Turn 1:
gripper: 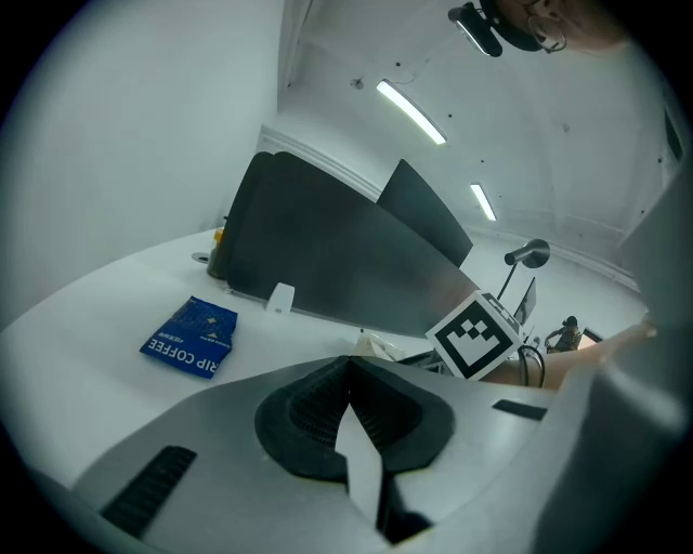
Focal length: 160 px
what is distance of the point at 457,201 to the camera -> ~3.572 metres.
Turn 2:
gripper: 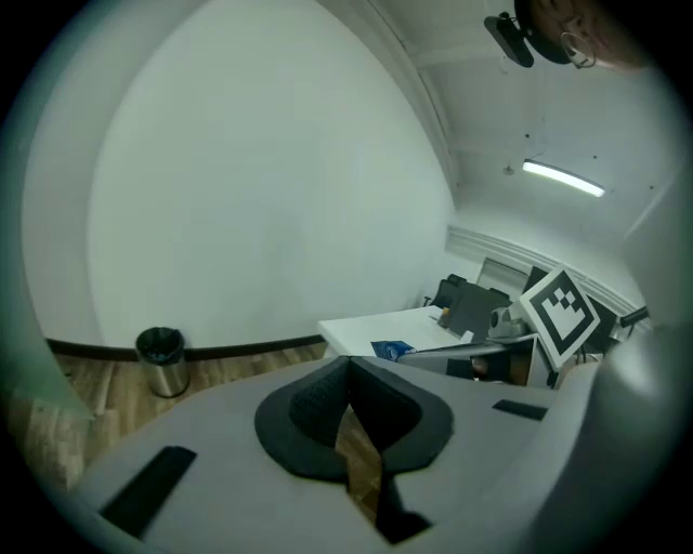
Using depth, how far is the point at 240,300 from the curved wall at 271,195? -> ~0.619 metres.
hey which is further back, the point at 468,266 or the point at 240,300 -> The point at 468,266.
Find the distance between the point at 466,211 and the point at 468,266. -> ~1.176 metres.
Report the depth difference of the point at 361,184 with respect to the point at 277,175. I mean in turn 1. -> ~2.573 metres.
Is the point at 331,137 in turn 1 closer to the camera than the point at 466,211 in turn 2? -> Yes.
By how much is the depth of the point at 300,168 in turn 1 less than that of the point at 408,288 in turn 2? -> 2.188 metres.
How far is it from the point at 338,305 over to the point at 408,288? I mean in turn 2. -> ~1.377 metres.
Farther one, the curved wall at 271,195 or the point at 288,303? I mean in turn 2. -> The point at 288,303.
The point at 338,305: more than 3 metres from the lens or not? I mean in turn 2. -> No.
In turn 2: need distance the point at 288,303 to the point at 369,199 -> ~1.026 metres.
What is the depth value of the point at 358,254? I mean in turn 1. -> ~0.302 metres.
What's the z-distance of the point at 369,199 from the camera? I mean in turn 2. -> ~1.260 metres.
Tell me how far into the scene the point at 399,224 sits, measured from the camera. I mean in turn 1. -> ~0.306 metres.
